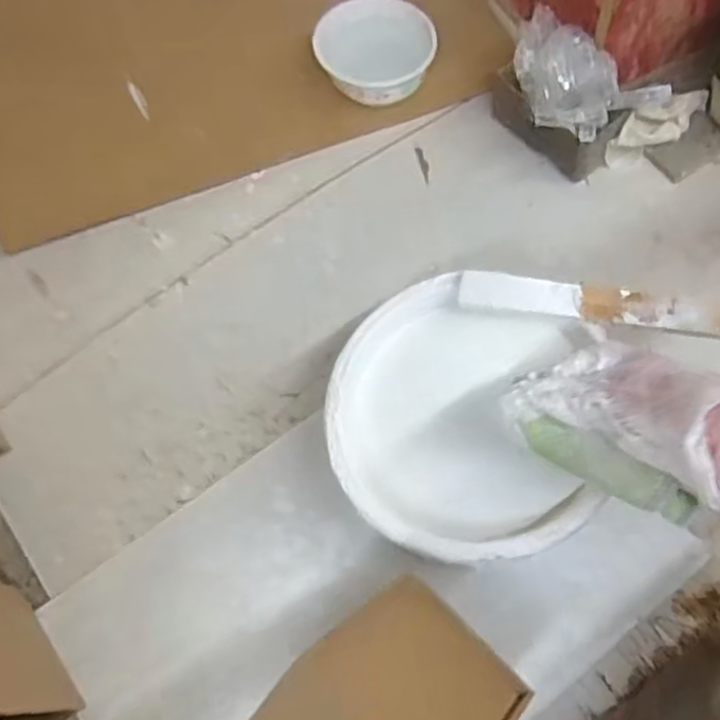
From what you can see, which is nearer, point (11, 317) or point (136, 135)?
point (11, 317)

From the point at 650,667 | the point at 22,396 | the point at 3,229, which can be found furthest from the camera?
the point at 3,229

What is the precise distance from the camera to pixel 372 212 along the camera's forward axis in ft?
2.291

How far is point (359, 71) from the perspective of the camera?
0.723 m

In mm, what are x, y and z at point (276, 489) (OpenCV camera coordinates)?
(-63, 109, 602)

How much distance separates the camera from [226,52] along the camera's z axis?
2.596 ft

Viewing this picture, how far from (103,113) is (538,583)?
0.612 m

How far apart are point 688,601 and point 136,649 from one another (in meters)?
0.421

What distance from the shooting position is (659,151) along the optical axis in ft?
2.274

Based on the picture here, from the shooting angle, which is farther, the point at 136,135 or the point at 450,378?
the point at 136,135

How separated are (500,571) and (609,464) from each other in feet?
0.518

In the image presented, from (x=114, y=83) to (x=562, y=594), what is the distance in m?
0.650

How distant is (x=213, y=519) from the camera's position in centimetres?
58.7

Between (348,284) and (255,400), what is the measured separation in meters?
0.134

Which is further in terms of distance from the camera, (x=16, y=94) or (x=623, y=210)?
(x=16, y=94)

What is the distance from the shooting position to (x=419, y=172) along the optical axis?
71.8 cm

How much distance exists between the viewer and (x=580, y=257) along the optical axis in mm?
654

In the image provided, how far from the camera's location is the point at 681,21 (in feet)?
2.232

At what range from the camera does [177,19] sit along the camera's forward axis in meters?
0.824

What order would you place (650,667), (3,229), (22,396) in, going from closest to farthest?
(650,667) < (22,396) < (3,229)

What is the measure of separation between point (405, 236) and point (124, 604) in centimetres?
39.3

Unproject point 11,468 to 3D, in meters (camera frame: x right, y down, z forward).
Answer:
(-0.283, 0.095, 0.651)

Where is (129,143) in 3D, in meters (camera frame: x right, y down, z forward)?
(-0.214, -0.205, 0.766)
